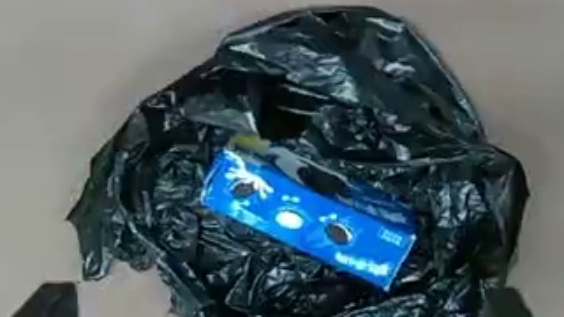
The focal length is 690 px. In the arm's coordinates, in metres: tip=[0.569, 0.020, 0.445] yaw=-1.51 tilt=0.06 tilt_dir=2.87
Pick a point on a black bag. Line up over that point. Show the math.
Black bag: pixel (339, 83)
Spot straight below the gripper: (327, 53)
Error right in the picture ≈ 0.010 m
Error up in the picture ≈ -0.022 m
Picture right, in the arm's axes = (cos(yaw), sin(yaw)) = (cos(-1.51), sin(-1.51)) = (0.061, -0.998)
Picture up, in the arm's axes = (-sin(yaw), cos(yaw)) = (0.998, 0.061)
Move = error right × picture right + error up × picture up = 0.010 × (0.061, -0.998) + (-0.022) × (0.998, 0.061) = (-0.021, -0.011) m
Goal = tip + move = (0.569, 0.020) + (-0.021, -0.011) = (0.548, 0.009) m
Length of the move = √((-0.021)² + (-0.011)²) = 0.024 m
Already lined up (within 0.02 m)? 0.024 ≥ 0.02, so no
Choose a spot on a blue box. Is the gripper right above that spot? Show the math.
Blue box: pixel (349, 228)
Spot straight below the gripper: (327, 53)
Error right in the picture ≈ 0.018 m
Error up in the picture ≈ -0.152 m
Picture right, in the arm's axes = (cos(yaw), sin(yaw)) = (cos(-1.51), sin(-1.51)) = (0.061, -0.998)
Picture up, in the arm's axes = (-sin(yaw), cos(yaw)) = (0.998, 0.061)
Move = error right × picture right + error up × picture up = 0.018 × (0.061, -0.998) + (-0.152) × (0.998, 0.061) = (-0.151, -0.027) m
Goal = tip + move = (0.569, 0.020) + (-0.151, -0.027) = (0.418, -0.007) m
Length of the move = √((-0.151)² + (-0.027)²) = 0.153 m
Lined up (within 0.02 m)? 0.153 ≥ 0.02, so no
